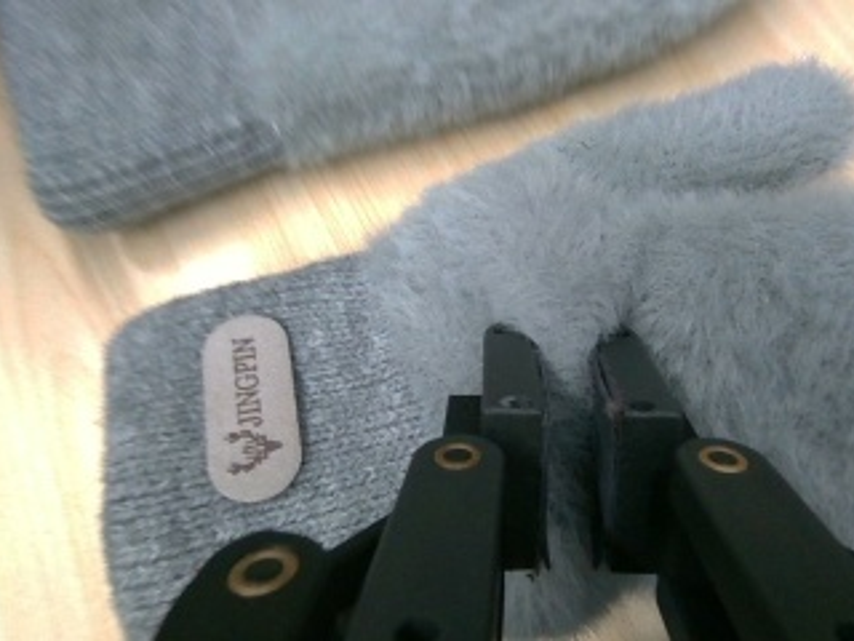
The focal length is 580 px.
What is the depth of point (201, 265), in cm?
16.0
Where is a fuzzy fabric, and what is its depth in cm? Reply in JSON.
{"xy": [182, 94], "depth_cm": 14.1}
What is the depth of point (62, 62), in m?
0.14
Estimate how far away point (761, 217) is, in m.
0.10
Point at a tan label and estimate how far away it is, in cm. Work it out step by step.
Position in the image: (252, 444)
Endpoints: (248, 316), (255, 500)
Size in the image = sqrt((255 - 248)^2 + (500 - 316)^2) = 184 px
True size ≈ 4.1 cm
Distance from the camera = focal length * true size / size in the image = 580 * 4.1 / 184 = 12.9 cm
